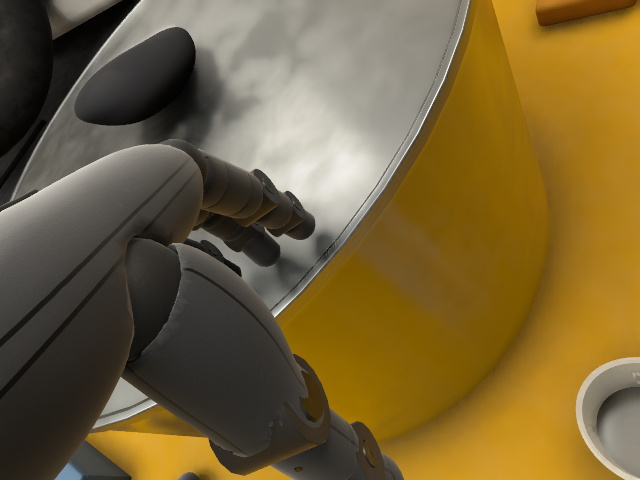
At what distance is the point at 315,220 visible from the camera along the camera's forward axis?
0.226 m

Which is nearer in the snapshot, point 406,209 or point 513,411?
point 406,209

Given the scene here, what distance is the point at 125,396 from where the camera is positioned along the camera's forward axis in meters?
0.252

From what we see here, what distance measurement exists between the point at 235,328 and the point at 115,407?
208mm

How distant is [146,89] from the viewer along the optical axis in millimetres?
344

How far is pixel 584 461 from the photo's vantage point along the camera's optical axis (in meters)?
0.376

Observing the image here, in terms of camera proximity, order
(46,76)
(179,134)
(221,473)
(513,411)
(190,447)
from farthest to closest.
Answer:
(46,76), (190,447), (221,473), (513,411), (179,134)

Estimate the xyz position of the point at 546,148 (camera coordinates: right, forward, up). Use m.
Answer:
(0.268, 0.518, 0.108)

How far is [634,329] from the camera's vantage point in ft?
1.298

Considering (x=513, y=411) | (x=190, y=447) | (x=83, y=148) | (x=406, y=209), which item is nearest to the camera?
(x=406, y=209)

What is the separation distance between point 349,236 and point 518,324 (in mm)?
306

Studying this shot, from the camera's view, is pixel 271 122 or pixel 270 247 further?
pixel 271 122

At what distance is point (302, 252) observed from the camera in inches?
8.72

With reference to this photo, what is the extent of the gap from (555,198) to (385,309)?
1.065 feet

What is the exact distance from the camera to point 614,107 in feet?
1.616

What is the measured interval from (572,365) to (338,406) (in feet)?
0.776

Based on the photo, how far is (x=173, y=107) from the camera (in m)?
0.384

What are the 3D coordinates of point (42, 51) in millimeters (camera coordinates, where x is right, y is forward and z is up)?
(-1122, 1771, 762)

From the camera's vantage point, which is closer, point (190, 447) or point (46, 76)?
point (190, 447)

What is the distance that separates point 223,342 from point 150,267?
20 millimetres

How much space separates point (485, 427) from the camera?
0.429 m

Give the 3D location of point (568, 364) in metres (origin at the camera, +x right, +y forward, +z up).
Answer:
(0.234, 0.413, -0.117)

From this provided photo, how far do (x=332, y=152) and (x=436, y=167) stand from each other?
0.057 m
